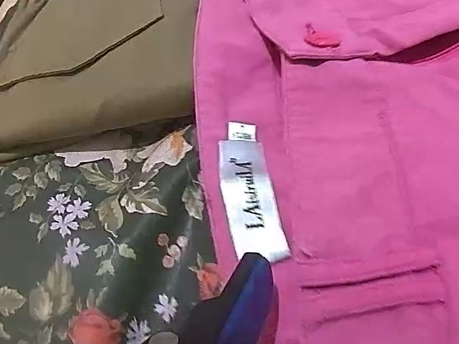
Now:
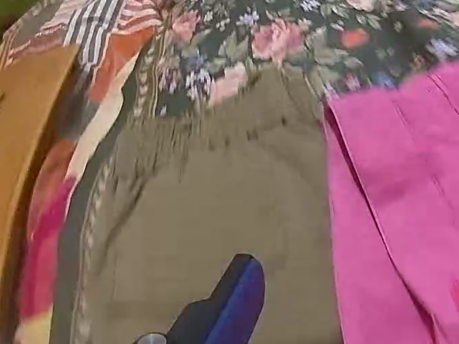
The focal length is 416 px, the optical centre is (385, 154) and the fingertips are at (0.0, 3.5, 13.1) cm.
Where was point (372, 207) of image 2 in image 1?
out of view
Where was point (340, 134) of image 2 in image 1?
out of view
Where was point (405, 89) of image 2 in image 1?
out of view
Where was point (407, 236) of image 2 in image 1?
out of view
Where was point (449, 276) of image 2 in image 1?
[304, 24]
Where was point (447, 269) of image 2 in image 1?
[300, 16]
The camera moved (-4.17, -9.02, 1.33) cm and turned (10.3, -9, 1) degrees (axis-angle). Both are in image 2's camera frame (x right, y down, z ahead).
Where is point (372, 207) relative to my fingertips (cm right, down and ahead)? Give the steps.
Same point in image 1: out of view, so can't triangulate
Depth ≈ 22.9 cm
Right of the camera = (x − centre x) × depth / focal length = (372 − 385) × 22.9 / 416 = -0.7 cm
Down from the camera = (y − centre y) × depth / focal length = (207 − 154) × 22.9 / 416 = 2.9 cm
Offset = (right, down, depth) − fingertips = (-0.7, 2.9, 22.9) − (0.0, 3.5, 13.1) = (-0.7, -0.6, 9.8) cm
Is that point where the fingertips would close? no
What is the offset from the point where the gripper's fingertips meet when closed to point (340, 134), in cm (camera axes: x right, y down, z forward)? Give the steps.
Same point in image 1: out of view, so can't triangulate
Depth ≈ 26.1 cm
Right of the camera = (x − centre x) × depth / focal length = (340 − 385) × 26.1 / 416 = -2.8 cm
Down from the camera = (y − centre y) × depth / focal length = (134 − 154) × 26.1 / 416 = -1.3 cm
Offset = (right, down, depth) − fingertips = (-2.8, -1.3, 26.1) − (0.0, 3.5, 13.1) = (-2.8, -4.8, 13.0) cm
Is that point where the fingertips would close? no
